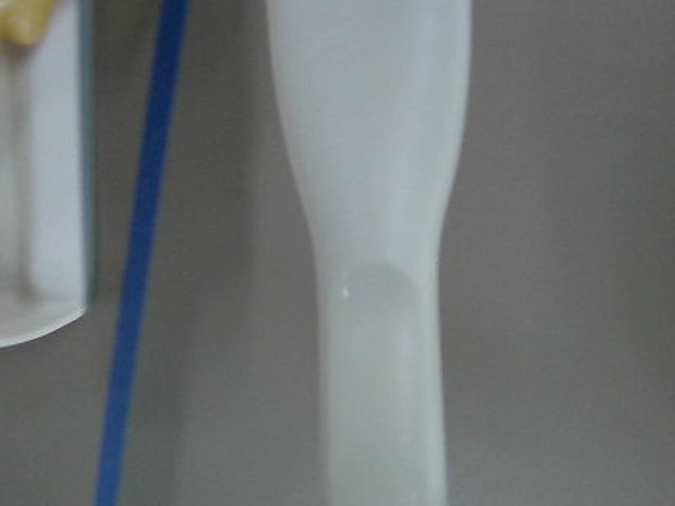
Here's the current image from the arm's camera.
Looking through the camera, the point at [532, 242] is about 30.1 centimeters away.
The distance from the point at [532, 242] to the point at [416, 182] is 18.7 centimeters.
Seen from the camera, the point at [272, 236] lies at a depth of 29.2 centimeters.
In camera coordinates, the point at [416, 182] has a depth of 12.7 centimeters.
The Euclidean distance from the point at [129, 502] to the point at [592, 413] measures 21.6 centimeters.
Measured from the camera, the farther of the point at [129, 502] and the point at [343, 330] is the point at [129, 502].
